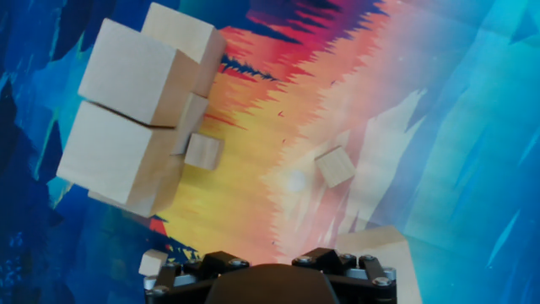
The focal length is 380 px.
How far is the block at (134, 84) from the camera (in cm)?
27.7
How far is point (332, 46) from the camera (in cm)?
38.3
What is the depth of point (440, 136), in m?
0.382
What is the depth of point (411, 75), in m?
0.380
